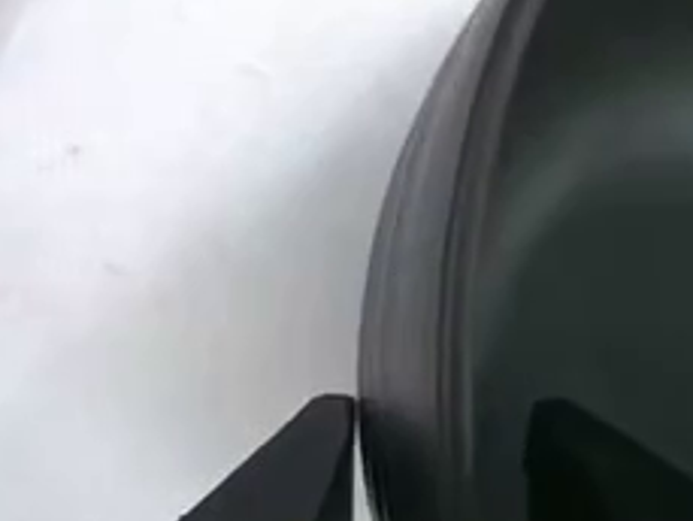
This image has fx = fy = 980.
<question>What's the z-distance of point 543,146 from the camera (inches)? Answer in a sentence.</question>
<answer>Point 543,146 appears at a camera distance of 5.5 in.</answer>
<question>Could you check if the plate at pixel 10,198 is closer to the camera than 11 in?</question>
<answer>yes</answer>
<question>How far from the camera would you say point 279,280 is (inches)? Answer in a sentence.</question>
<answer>The depth of point 279,280 is 5.7 in.</answer>
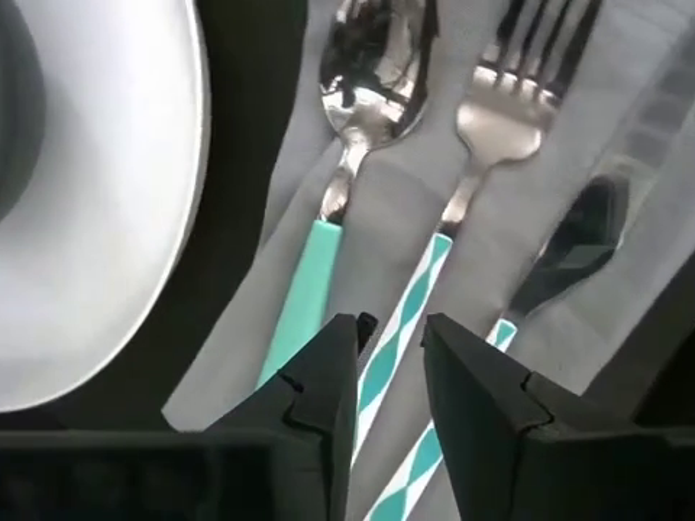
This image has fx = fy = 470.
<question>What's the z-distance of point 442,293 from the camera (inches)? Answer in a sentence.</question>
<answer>Point 442,293 appears at a camera distance of 6.4 in.</answer>
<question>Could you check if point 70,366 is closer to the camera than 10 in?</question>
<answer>yes</answer>
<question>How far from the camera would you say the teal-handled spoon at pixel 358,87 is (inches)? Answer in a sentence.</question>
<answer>The depth of the teal-handled spoon at pixel 358,87 is 6.3 in.</answer>
